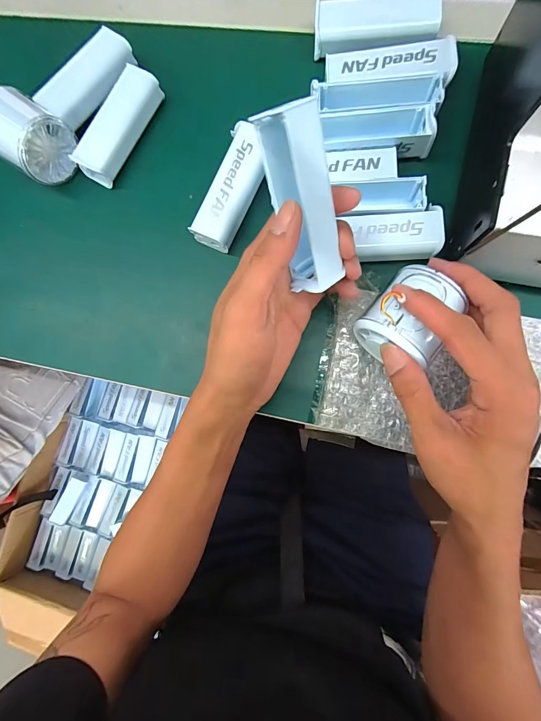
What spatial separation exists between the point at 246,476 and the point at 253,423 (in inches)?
2.93

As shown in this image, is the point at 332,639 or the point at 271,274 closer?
the point at 271,274

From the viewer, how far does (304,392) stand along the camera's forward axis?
278 mm

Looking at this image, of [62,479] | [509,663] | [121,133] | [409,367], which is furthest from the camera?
[62,479]

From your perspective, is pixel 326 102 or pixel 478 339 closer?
pixel 478 339

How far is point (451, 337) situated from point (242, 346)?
0.12m

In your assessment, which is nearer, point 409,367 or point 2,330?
point 409,367

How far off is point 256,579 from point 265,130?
0.40 meters

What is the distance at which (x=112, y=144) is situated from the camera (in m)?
0.30

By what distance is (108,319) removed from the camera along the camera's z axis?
0.31 m

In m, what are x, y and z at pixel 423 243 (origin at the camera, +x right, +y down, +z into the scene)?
(0.116, -0.089, 0.254)

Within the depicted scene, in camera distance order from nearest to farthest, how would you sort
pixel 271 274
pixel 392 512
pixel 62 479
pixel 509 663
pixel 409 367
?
1. pixel 271 274
2. pixel 409 367
3. pixel 509 663
4. pixel 392 512
5. pixel 62 479

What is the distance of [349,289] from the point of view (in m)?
0.24

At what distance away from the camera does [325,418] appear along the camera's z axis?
0.893 feet

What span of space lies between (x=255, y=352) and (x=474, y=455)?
0.451 ft

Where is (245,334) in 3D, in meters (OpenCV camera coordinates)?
(-0.014, -0.015, 0.188)

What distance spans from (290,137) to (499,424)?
0.19 meters

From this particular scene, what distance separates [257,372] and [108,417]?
60.8cm

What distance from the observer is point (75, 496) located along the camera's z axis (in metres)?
0.68

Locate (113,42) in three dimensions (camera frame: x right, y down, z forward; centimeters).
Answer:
(-14.2, -28.8, 30.3)

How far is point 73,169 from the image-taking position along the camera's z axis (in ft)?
1.04

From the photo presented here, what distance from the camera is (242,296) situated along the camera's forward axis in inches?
7.23

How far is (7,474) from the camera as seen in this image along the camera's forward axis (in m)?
0.56
